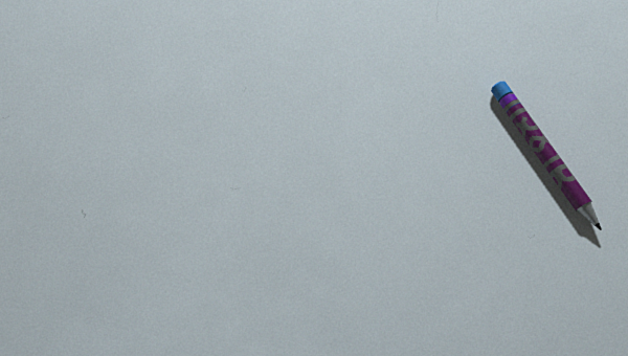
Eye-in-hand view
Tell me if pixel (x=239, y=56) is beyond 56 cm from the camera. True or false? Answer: False
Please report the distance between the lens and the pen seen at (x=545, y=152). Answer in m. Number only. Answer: 0.333
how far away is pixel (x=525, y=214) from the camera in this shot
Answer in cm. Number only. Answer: 32.9
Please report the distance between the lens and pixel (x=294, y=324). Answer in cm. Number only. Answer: 31.3
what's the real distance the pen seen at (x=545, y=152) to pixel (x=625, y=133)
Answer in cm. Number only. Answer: 5.0
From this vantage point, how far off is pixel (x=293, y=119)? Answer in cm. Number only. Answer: 35.8
